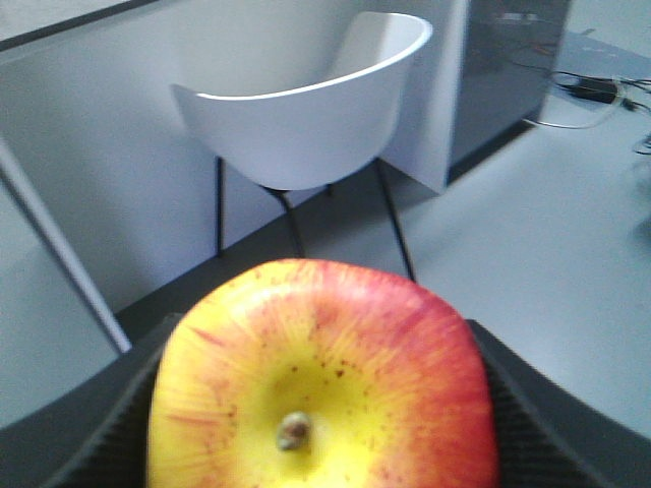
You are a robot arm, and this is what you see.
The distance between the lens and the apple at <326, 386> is 9.1 cm.
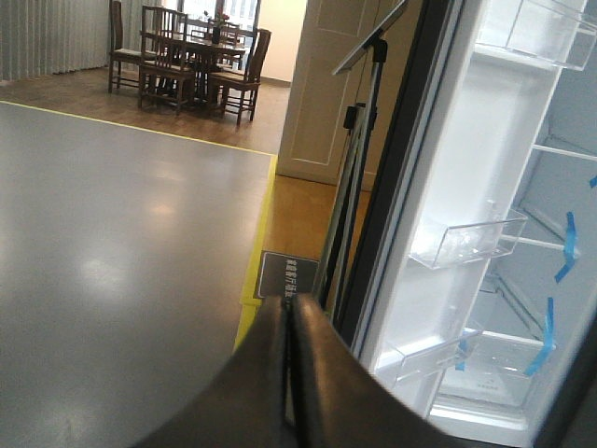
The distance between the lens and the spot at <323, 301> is 139.4 cm.
